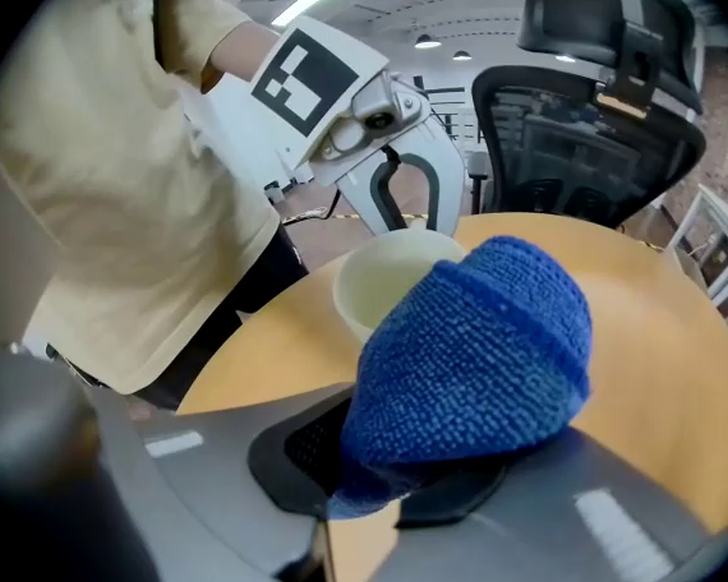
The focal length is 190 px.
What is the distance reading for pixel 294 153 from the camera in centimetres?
11.2

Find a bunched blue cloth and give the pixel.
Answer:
(471, 350)

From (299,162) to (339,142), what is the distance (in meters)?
0.031

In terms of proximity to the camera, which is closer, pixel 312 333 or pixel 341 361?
pixel 341 361

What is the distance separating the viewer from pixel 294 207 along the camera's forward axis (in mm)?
2370

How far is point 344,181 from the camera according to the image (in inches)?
5.76

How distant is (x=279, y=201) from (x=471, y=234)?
3.115 metres

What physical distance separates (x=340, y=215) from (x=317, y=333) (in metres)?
1.898

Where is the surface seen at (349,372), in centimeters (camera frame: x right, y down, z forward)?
(-1.5, 7.8, 17.9)

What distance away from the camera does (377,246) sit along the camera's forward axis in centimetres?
14.8

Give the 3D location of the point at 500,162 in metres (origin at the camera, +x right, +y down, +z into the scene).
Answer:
(0.340, -0.329, 0.365)

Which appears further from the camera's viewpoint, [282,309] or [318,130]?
[282,309]

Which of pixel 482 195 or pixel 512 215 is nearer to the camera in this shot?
pixel 512 215

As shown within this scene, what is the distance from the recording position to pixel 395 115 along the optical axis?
0.292ft

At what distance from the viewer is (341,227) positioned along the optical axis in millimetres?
1755

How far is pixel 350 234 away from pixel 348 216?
1.068ft

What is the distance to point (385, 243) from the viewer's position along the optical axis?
0.147 m

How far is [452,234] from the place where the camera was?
14.1cm
